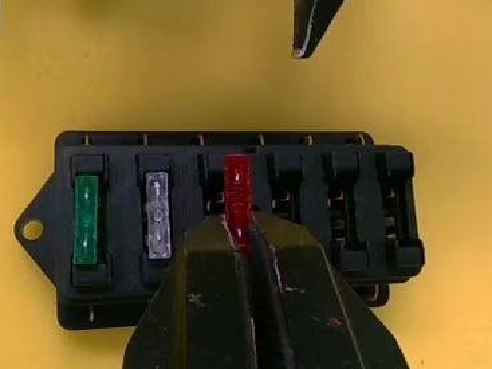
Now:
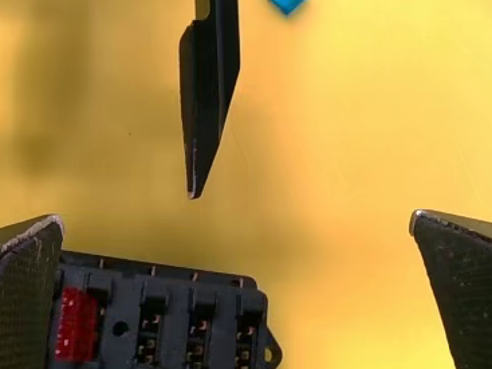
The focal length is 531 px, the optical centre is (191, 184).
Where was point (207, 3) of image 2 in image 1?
out of view
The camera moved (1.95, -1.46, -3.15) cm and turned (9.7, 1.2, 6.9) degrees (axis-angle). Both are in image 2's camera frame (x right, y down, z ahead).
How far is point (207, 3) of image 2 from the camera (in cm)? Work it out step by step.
Match in image 1: out of view, so can't triangulate
Depth by eye ~ 15.9 cm
